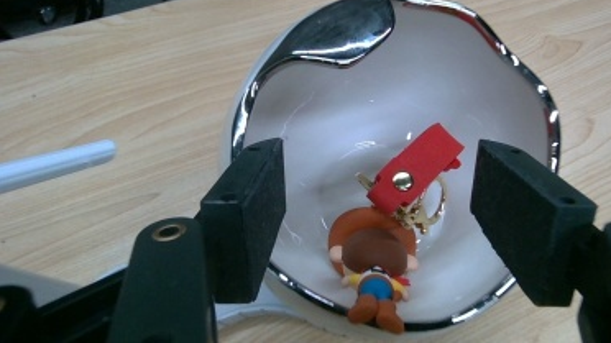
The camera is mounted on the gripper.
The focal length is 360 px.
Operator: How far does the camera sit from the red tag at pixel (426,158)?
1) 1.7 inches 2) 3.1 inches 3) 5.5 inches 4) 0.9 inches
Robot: 3) 5.5 inches
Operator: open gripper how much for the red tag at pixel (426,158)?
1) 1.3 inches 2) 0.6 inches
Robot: 2) 0.6 inches
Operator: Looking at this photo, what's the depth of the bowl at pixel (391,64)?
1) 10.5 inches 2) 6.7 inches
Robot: 2) 6.7 inches
